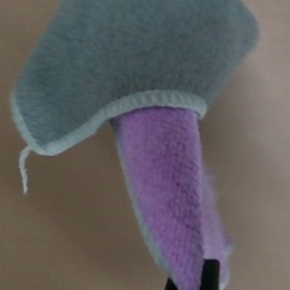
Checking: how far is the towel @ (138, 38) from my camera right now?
The towel @ (138, 38) sits about 146 mm away.
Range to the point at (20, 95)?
About 164 mm.
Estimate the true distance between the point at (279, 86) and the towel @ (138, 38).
About 434 mm.
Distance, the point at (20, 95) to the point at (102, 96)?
Around 31 mm.
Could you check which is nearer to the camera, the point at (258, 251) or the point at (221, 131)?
The point at (221, 131) is closer to the camera.
